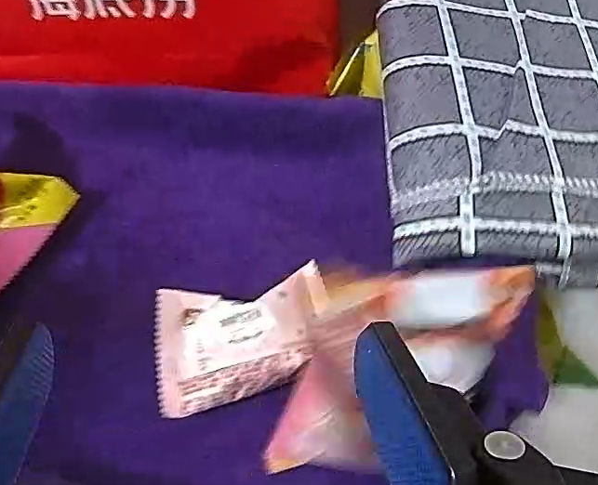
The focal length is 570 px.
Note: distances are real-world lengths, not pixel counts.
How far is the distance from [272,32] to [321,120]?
0.050 metres

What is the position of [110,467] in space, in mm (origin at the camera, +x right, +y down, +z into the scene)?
(-73, 94, 212)

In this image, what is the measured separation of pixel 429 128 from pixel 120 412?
178mm

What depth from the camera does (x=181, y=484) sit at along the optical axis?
0.689ft

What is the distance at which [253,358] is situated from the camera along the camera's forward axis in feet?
0.732

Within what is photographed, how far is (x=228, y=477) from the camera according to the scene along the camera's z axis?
8.35 inches

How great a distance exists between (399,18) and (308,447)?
0.202 m

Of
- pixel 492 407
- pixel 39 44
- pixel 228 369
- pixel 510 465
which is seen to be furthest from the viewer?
pixel 39 44

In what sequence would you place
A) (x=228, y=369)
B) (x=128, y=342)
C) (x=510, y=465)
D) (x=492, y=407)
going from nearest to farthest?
(x=510, y=465), (x=492, y=407), (x=228, y=369), (x=128, y=342)

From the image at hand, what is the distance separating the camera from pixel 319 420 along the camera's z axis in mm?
204

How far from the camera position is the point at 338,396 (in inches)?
8.01

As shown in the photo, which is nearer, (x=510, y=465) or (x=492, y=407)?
(x=510, y=465)

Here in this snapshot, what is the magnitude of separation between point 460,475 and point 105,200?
0.251 meters

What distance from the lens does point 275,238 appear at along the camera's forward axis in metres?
0.274

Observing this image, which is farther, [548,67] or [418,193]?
[548,67]

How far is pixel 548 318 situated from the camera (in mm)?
248

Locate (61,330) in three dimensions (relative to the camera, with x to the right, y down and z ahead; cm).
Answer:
(-10.8, 4.3, 24.8)

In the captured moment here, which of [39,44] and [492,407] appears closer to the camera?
[492,407]

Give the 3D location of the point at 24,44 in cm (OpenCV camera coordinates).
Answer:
(-15.3, -11.1, 28.3)

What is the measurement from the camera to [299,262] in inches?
10.45

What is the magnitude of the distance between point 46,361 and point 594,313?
0.242m

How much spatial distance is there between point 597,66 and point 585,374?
15.2cm

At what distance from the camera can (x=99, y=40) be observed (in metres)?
0.277
